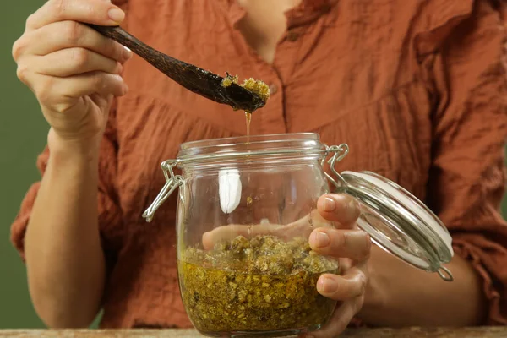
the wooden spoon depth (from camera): 61 centimeters
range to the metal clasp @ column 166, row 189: 61 centimeters
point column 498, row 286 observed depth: 79 centimeters
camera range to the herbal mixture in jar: 55 centimeters
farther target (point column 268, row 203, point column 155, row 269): point column 155, row 269
